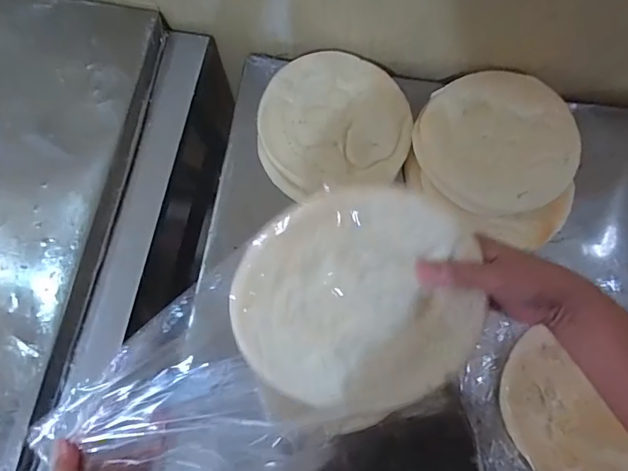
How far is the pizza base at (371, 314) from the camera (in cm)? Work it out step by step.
Edge pixels: (229, 299), (486, 299)
True size ≈ 20.5 cm
Size in pixels = 486 − 229 = 257 px
Focal length ≈ 470 px
Depth = focal length × true size ÷ size in pixels = 470 × 20.5 ÷ 257 = 37.5 cm
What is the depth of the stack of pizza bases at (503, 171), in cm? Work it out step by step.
Edge pixels: (505, 70), (505, 243)
True size ≈ 22.5 cm
Size in pixels = 243 − 70 = 173 px
Depth = focal length × true size ÷ size in pixels = 470 × 22.5 ÷ 173 = 61.1 cm
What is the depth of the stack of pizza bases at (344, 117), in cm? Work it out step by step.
Edge pixels: (256, 126), (412, 126)
True size ≈ 21.0 cm
Size in pixels = 412 − 256 = 156 px
Depth = focal length × true size ÷ size in pixels = 470 × 21.0 ÷ 156 = 63.3 cm
